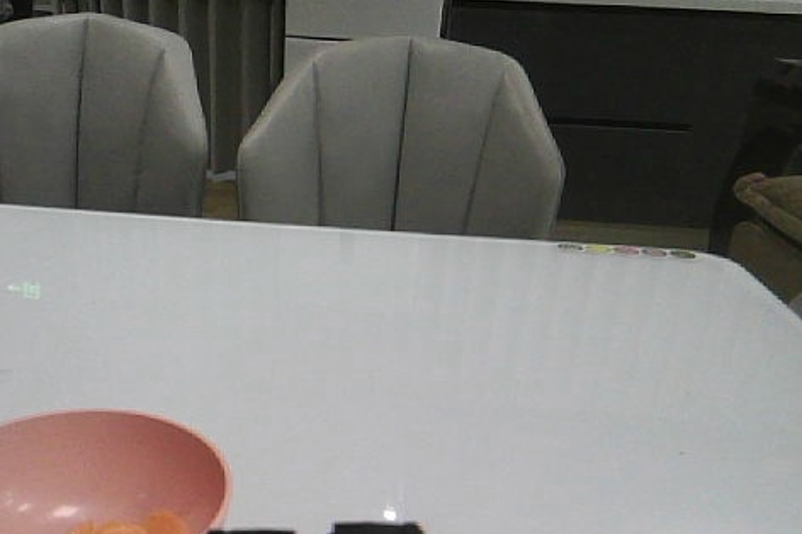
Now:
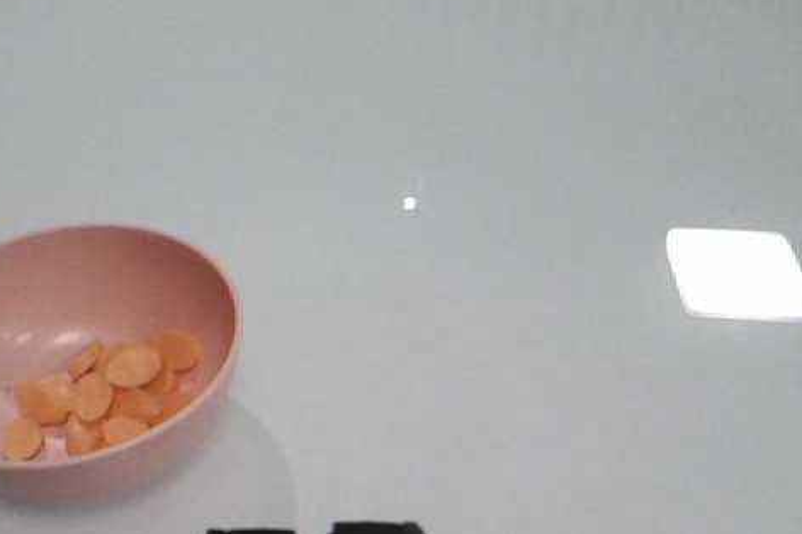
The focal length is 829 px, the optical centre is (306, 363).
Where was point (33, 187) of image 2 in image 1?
[46, 399]
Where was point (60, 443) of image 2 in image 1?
out of view
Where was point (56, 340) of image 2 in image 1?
[52, 514]
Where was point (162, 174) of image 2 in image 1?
[165, 396]
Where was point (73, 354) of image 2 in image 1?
[64, 532]
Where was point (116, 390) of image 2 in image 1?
out of view
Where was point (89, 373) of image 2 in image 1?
out of view
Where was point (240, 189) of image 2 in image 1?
[235, 412]
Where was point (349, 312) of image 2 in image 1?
[329, 515]
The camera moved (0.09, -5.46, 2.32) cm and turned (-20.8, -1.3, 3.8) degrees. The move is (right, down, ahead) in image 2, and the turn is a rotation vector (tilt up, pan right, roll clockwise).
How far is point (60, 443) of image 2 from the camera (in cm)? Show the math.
Match in image 1: out of view, so can't triangulate
Depth by eye ≈ 34.5 cm
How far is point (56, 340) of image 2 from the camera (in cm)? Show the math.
Match in image 1: (52, 514)
Lens distortion: small
With the camera's turn undone = (52, 514) rotated by (20.8, 1.3, -3.8) degrees = (74, 226)
Parallax in y = 226 - 340 = -114 px
Pixels from centre = 226 - 363 = -137 px
Depth = (focal length · move down - pixels from centre · move ahead) / parallax = (829 · (-5.46) - (-137) · 2.32) / (-114) = (-4526.34 - (-317.84)) / (-114) = -4208.5 / (-114) = 36.9 cm
